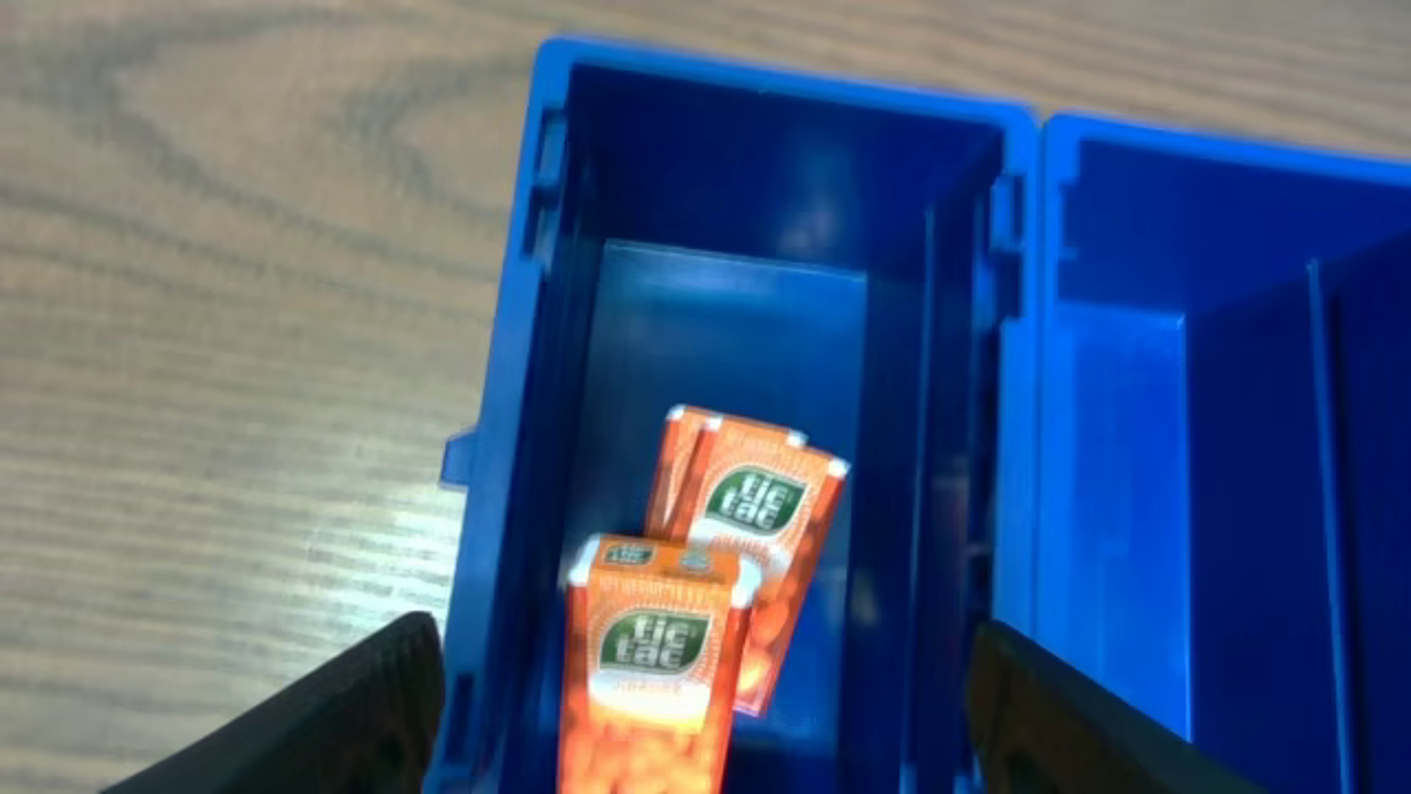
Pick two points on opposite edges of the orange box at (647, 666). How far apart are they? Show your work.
Real size ≈ 3.5 cm
Edge pixels: (565, 663), (737, 671)
Apparent size = √((737 − 565)² + (671 − 663)²) = 172 px
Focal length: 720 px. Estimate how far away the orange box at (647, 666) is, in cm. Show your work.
Depth = focal length × real size ÷ apparent size = 720 × 3.5 ÷ 172 = 14.7 cm
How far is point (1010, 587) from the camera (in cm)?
12.4
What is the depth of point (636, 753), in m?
0.14
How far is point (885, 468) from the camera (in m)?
0.18
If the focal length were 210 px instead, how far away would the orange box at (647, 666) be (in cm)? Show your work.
Depth = focal length × real size ÷ apparent size = 210 × 3.5 ÷ 172 = 4.3 cm
